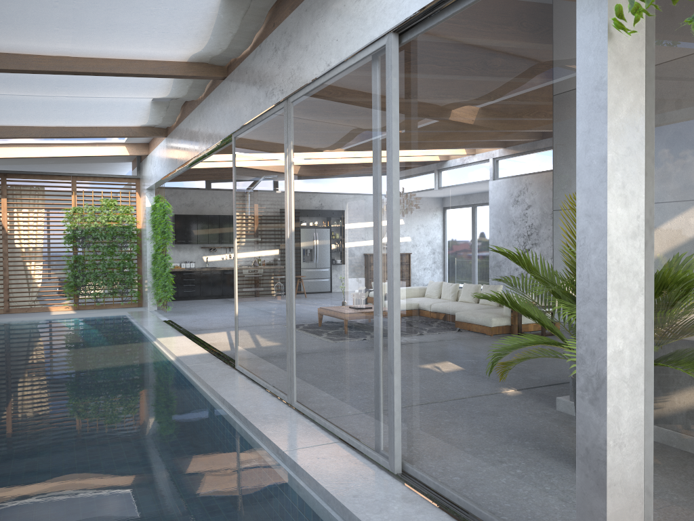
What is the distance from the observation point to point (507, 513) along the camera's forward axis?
2.93 metres

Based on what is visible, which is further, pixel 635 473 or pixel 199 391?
pixel 199 391

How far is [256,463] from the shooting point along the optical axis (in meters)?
4.13

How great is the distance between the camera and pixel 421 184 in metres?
3.56

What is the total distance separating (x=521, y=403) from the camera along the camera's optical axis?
2.83 m

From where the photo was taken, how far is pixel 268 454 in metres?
4.32

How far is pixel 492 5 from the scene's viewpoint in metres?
2.97

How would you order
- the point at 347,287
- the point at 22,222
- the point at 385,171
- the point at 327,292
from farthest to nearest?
the point at 22,222 → the point at 327,292 → the point at 347,287 → the point at 385,171

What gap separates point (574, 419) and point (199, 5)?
4.72 metres

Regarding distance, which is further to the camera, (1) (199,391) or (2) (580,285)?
(1) (199,391)

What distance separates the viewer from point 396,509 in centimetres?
326

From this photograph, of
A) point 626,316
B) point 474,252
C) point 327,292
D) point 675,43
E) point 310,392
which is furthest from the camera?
point 310,392

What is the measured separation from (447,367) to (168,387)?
400cm

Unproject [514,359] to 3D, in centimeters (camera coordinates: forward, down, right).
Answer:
(287, 47, 80)

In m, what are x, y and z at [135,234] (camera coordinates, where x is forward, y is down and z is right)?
(14.23, -0.62, -5.02)

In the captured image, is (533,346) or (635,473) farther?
(533,346)

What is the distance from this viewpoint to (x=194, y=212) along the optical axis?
16.6 m

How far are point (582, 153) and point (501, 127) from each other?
63 centimetres

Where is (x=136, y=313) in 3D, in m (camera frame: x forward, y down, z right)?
(12.97, 1.15, -4.54)

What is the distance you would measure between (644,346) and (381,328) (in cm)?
177

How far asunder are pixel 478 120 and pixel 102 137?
9069mm

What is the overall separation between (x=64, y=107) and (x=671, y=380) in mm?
8925

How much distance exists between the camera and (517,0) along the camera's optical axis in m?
2.81
